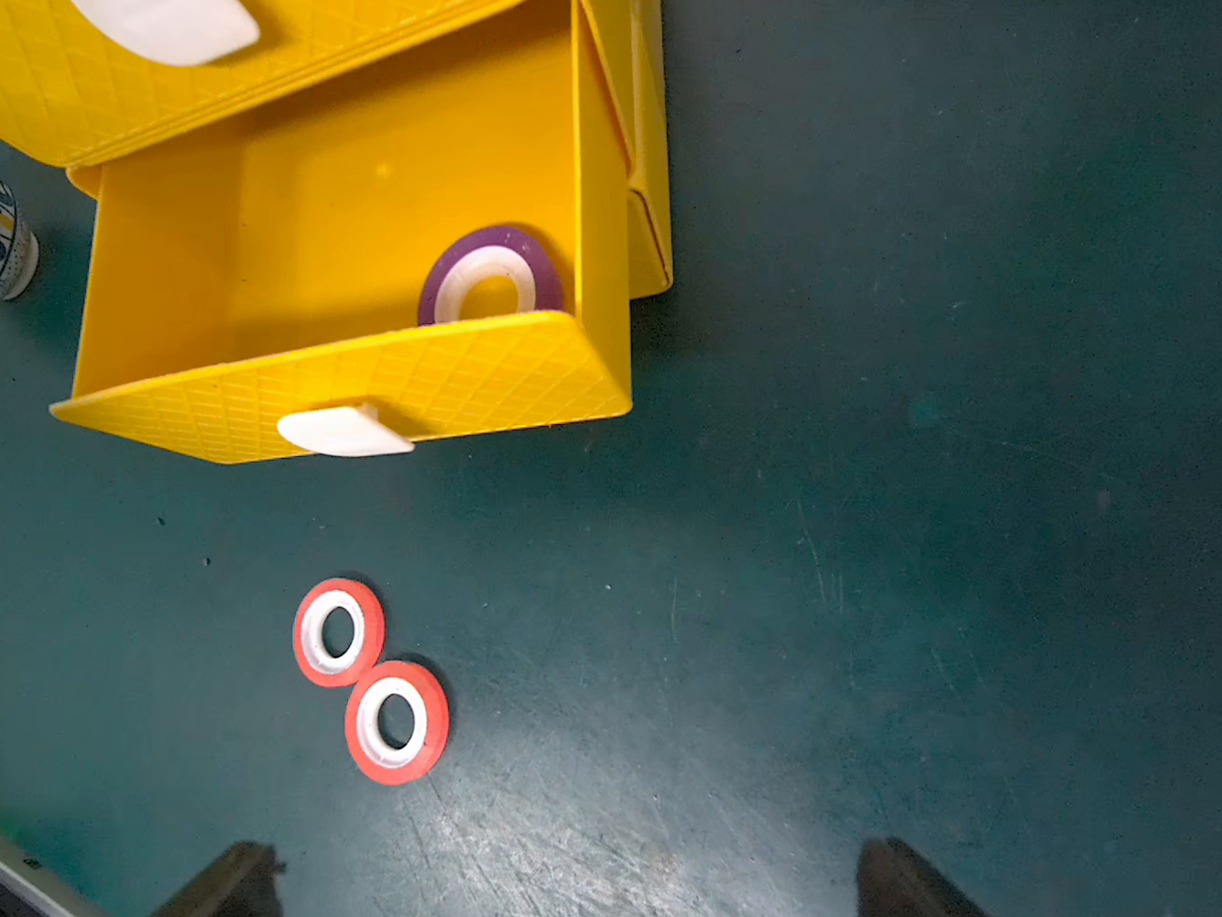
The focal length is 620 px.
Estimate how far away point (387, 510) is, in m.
0.328
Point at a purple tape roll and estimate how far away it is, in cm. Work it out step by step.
Position in the image: (499, 252)
Edges: (426, 279), (553, 264)
Apparent size = √((553 − 426)² + (279 − 264)²) = 128 px
Actual size ≈ 4.6 cm
Distance from the camera = focal length × actual size ÷ apparent size = 620 × 4.6 ÷ 128 = 22.3 cm
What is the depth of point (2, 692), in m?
0.407
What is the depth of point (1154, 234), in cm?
23.0
